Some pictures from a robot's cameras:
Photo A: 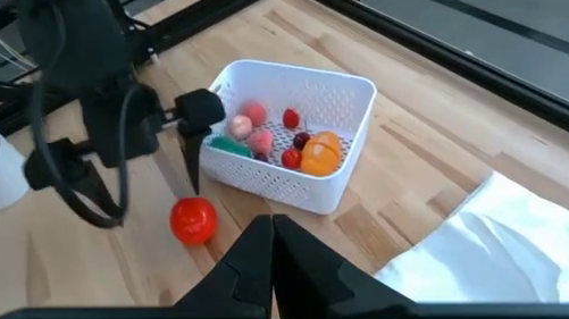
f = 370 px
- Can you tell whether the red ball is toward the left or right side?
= left
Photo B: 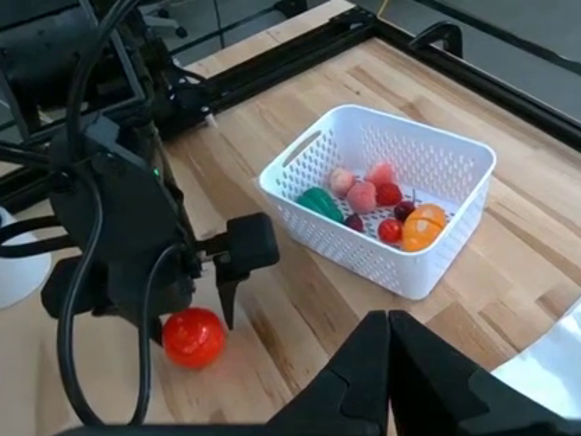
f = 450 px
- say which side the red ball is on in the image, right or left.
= left
